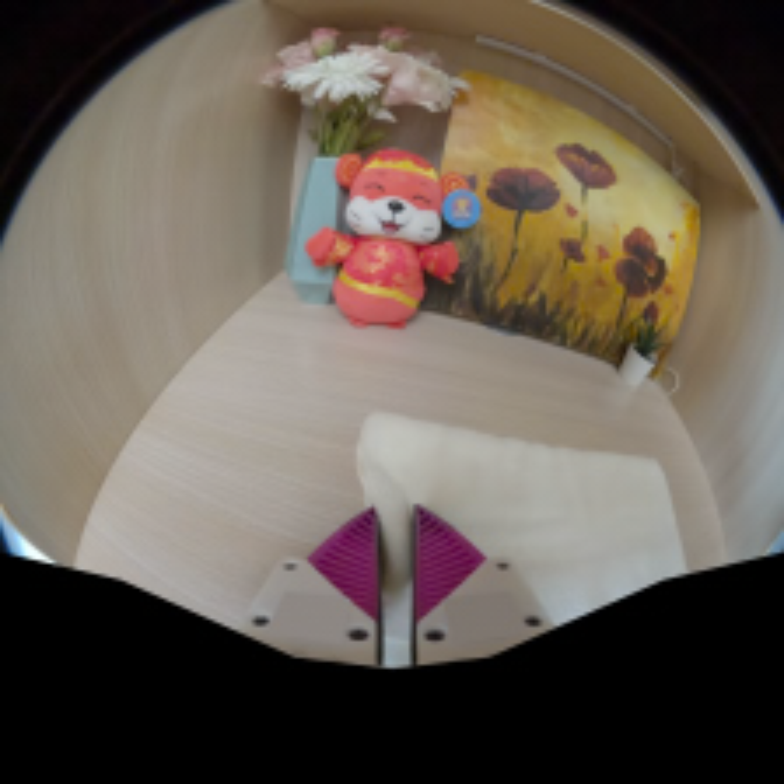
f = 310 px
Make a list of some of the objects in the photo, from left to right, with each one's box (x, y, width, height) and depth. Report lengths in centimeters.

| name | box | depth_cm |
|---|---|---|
| blue vase | [287, 158, 56, 146] | 29.8 |
| red tiger plush toy | [304, 150, 154, 179] | 27.2 |
| small potted plant | [620, 301, 45, 84] | 35.5 |

